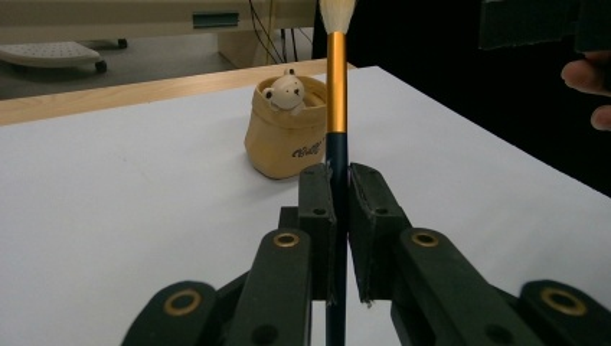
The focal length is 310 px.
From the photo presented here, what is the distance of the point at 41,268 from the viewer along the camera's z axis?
20.7 centimetres

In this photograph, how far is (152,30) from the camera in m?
1.277

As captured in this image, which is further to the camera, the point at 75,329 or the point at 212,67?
the point at 212,67

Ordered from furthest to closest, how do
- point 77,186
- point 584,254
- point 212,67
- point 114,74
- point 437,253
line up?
point 212,67 → point 114,74 → point 584,254 → point 77,186 → point 437,253

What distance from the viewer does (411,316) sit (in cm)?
6.9

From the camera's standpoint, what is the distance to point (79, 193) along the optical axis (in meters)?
0.258

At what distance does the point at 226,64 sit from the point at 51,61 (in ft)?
2.810

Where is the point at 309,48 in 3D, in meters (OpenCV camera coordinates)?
(0.019, -0.731, 1.827)

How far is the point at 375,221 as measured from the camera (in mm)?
75

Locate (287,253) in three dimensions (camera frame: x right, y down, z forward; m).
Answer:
(-0.004, 0.017, 0.066)

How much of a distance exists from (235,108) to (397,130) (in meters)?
0.213

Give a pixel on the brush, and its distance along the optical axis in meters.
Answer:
[335, 74], 0.092 meters

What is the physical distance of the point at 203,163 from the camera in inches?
12.17

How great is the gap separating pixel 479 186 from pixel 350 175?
311 millimetres

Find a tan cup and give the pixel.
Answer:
(278,140)

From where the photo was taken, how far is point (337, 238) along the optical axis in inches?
3.61

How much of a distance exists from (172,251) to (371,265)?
0.638ft

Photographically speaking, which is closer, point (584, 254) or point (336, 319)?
point (336, 319)

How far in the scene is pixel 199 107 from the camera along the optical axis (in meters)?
0.387
